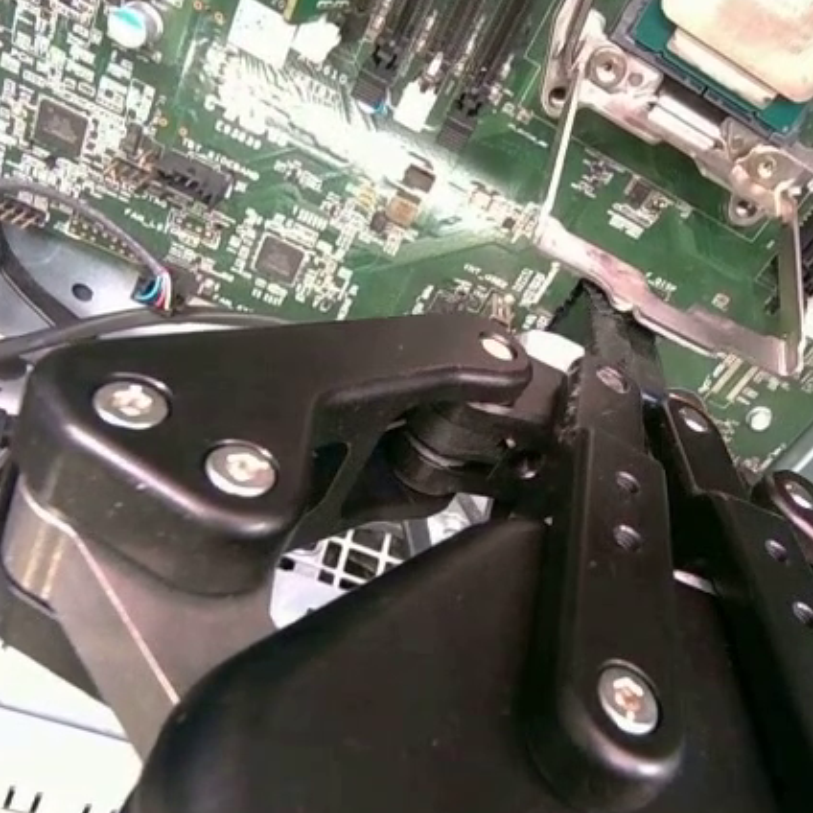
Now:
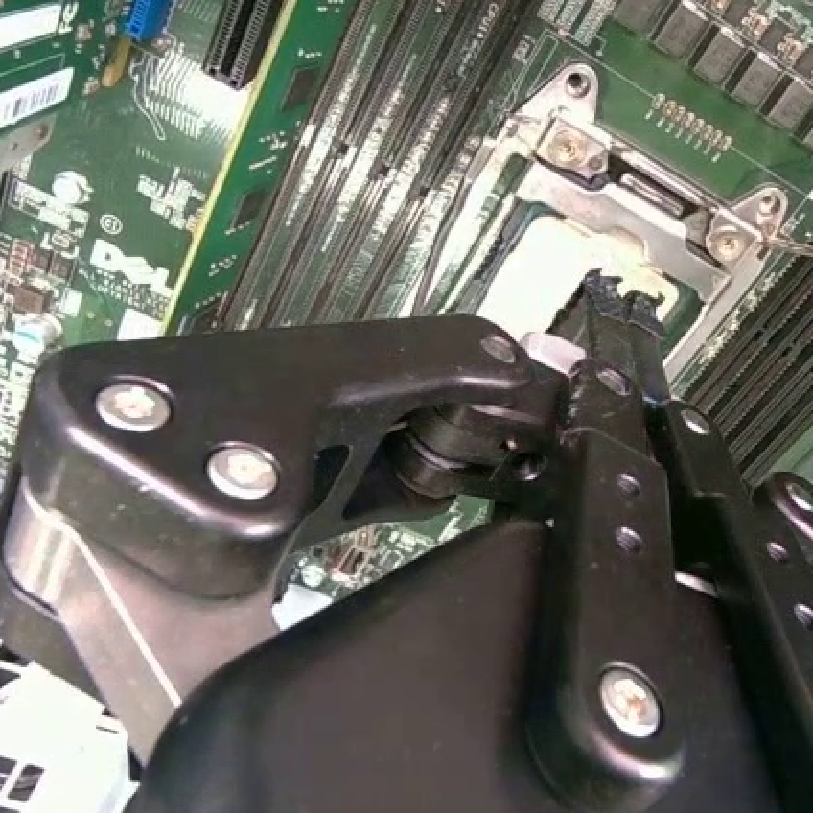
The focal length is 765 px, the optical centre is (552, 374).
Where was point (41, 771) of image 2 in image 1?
hidden
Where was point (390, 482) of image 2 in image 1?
on the gripper
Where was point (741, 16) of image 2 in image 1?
out of view
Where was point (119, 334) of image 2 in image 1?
[231, 34]
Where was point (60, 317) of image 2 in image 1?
[162, 9]
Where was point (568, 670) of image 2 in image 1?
on the gripper
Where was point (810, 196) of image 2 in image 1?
out of view
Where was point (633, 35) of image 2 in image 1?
out of view
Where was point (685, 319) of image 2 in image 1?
out of view
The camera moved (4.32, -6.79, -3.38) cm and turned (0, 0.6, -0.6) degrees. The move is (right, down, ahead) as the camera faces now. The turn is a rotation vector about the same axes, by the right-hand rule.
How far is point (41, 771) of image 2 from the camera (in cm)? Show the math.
Match in image 1: hidden, so can't triangulate
Estimated depth: about 23.6 cm
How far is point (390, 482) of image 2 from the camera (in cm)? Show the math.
Match in image 1: it moves with the camera, so can't triangulate
Estimated depth: about 10.6 cm
